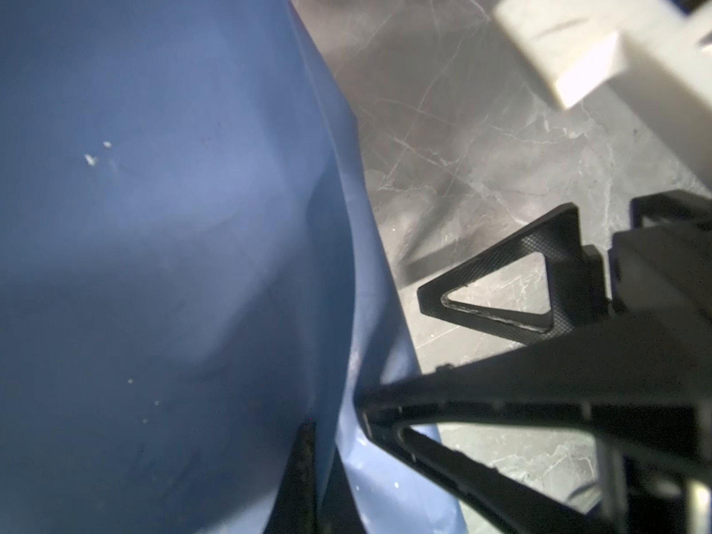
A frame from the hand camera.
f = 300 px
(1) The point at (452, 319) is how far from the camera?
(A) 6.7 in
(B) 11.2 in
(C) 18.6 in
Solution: (A)
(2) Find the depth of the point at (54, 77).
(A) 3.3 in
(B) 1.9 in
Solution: (A)
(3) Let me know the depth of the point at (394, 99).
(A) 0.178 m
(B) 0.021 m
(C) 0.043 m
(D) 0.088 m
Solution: (A)
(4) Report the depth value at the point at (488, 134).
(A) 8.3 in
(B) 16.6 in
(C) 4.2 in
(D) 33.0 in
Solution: (A)
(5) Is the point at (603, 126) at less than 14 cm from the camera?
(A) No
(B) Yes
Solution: (A)
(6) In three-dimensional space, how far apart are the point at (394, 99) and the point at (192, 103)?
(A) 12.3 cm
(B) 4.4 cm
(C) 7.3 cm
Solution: (A)
